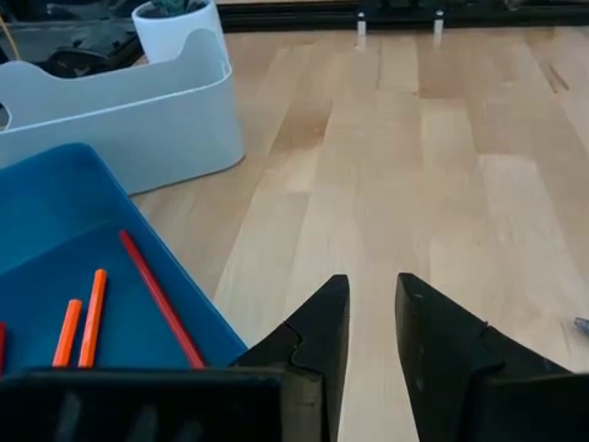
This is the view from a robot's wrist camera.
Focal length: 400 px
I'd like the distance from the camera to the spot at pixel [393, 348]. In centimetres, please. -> 22.1 centimetres from the camera.
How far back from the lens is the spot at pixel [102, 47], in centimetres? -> The depth is 54.9 centimetres.
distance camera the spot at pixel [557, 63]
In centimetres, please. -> 43.7 centimetres, roughly.
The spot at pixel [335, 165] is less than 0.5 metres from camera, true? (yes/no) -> yes
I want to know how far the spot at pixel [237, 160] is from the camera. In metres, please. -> 0.363 metres.
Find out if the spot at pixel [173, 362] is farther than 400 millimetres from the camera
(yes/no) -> no
